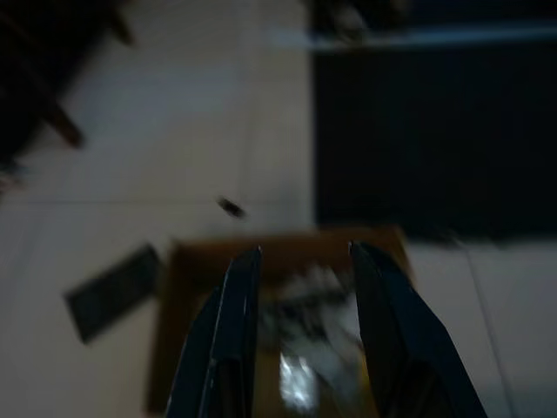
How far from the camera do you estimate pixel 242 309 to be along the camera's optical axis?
0.077 meters

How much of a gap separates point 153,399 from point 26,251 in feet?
1.973

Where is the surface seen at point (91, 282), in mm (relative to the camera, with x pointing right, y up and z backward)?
(-441, -174, -828)

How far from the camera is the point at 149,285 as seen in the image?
0.808m

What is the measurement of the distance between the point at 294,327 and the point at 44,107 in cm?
87.3

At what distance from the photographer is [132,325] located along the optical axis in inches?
30.68

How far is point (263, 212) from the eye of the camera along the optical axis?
89.5 centimetres

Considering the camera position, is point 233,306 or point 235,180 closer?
point 233,306

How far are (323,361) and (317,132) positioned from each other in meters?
0.628

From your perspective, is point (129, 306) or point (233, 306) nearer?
point (233, 306)

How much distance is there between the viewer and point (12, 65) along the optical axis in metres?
0.866

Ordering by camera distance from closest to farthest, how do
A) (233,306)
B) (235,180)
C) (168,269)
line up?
(233,306) < (168,269) < (235,180)

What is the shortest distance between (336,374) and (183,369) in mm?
649

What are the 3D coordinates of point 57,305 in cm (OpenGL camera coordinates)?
(-51.4, -22.4, -81.7)

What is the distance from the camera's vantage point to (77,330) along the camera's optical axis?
0.779 m

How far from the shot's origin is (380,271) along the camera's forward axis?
0.288 ft

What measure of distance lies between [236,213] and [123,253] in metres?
0.294

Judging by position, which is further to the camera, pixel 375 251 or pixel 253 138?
pixel 253 138

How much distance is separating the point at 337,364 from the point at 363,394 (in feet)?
0.235

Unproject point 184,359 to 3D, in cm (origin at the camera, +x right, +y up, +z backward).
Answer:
(-1.9, -3.0, -6.9)

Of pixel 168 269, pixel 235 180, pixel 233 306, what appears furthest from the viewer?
pixel 235 180

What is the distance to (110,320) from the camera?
0.781m

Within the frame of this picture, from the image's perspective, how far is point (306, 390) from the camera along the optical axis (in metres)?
0.644
